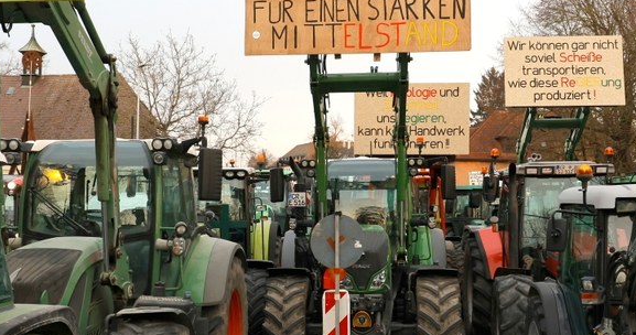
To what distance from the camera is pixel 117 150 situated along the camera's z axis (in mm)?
7253

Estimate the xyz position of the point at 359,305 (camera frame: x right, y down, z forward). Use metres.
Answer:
(0.43, 1.40, 9.07)

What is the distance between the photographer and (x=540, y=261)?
8363 mm

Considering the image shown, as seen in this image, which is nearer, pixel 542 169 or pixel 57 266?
pixel 57 266

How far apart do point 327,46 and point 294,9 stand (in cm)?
54

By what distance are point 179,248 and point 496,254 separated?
5.21m

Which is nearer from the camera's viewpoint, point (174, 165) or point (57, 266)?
point (57, 266)

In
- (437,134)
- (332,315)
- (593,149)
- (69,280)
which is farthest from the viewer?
(593,149)

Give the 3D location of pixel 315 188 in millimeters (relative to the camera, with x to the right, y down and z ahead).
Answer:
(-23, 243, 10105)

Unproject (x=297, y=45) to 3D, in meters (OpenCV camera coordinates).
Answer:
(-0.22, -1.27, 9.28)

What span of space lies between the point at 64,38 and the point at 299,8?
4197 millimetres

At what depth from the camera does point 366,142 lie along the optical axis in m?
23.0

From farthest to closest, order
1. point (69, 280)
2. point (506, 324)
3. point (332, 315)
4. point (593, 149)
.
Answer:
point (593, 149) > point (506, 324) > point (332, 315) > point (69, 280)

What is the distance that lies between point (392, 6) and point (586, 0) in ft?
93.2

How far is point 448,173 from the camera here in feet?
34.9

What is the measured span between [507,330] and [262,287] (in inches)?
109

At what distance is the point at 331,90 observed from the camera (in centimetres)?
938

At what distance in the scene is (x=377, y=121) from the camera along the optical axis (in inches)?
905

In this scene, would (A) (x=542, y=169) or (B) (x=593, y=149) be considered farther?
(B) (x=593, y=149)

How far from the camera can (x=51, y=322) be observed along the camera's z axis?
163 inches

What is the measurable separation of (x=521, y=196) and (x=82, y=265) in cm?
571

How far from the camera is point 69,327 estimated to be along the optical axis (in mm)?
4369

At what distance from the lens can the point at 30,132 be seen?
12.2 m
